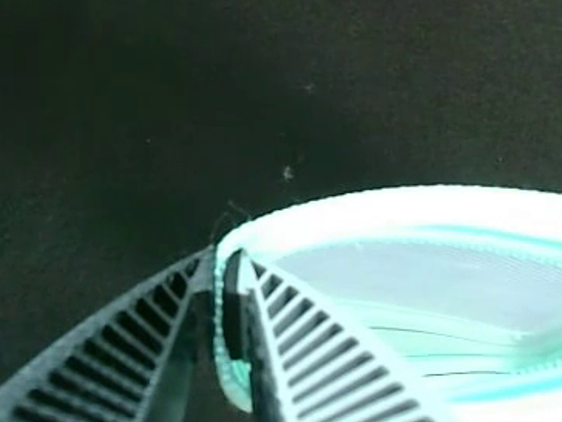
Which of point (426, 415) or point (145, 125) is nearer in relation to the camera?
point (426, 415)

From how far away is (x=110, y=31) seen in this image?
0.952 ft

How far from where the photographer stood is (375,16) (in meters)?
0.298

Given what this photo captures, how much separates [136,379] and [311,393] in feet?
0.086

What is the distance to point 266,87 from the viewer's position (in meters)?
0.292

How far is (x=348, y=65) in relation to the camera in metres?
0.295

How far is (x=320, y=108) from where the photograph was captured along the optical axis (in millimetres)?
292

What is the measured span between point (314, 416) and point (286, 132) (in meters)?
0.203

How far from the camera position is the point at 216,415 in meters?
0.279

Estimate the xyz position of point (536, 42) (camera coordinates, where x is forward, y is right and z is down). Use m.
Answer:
(0.302, 0.112, -0.074)

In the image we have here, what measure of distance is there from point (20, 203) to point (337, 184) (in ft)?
0.425

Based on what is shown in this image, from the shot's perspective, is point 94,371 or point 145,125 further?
point 145,125

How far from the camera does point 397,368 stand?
0.338ft

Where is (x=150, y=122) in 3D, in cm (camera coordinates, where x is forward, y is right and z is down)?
(28.9, -5.4, -3.7)

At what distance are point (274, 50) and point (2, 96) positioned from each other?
0.373 ft

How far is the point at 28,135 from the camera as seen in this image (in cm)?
28.7

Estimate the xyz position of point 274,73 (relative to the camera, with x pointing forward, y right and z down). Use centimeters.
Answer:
(29.3, -0.3, -5.8)

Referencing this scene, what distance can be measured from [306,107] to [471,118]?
71 millimetres

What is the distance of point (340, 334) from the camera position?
11.0 cm

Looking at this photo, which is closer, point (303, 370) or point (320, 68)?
point (303, 370)
